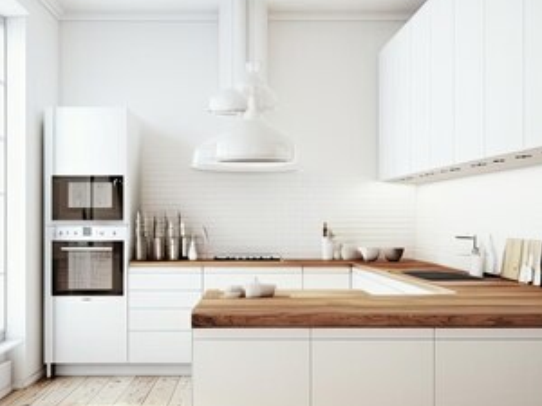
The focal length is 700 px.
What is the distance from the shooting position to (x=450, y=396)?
2799 millimetres

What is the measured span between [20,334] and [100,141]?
5.20 feet

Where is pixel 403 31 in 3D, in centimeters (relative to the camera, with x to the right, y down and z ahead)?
(99, -129, 529)

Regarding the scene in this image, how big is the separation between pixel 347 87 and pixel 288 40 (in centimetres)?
68

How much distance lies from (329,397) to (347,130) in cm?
380

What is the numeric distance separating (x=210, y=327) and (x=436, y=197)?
11.4 feet

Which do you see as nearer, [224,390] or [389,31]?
[224,390]

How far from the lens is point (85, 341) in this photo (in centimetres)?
541

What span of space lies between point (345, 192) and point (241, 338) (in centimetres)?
365

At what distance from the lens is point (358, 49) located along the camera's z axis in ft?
20.5

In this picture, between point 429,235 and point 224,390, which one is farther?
point 429,235

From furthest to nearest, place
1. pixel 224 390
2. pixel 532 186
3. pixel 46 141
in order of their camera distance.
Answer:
pixel 46 141 > pixel 532 186 > pixel 224 390

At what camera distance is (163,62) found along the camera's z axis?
20.2ft

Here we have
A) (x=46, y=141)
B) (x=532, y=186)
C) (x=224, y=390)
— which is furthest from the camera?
(x=46, y=141)

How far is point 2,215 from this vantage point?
506 cm

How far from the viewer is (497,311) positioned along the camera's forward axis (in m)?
2.83

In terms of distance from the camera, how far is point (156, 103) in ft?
20.2

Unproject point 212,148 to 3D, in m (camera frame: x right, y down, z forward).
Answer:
(-0.39, -0.36, 4.55)

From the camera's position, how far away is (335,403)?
277cm

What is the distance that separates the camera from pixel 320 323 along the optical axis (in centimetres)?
275

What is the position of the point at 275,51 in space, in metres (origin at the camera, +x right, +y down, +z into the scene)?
(0.04, -1.36, 6.25)

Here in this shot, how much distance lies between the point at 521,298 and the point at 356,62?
3.44 meters

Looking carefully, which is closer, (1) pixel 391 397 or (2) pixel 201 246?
(1) pixel 391 397
